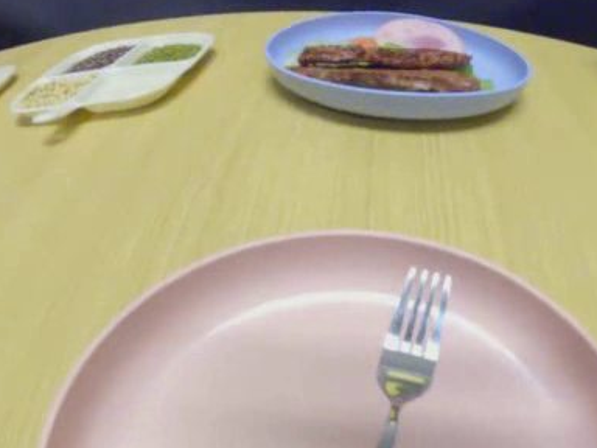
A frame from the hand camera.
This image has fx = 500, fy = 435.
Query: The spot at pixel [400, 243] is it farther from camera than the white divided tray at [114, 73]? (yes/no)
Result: No.
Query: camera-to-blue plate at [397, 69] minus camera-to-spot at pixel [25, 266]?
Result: The blue plate at [397, 69] is 0.095 m farther back.
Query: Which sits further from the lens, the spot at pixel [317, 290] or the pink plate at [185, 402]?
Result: The more distant is the spot at pixel [317, 290].
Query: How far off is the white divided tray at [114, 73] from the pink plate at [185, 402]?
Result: Around 0.337 m, point to point.
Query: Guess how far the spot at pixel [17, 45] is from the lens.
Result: Approximately 0.655 m.
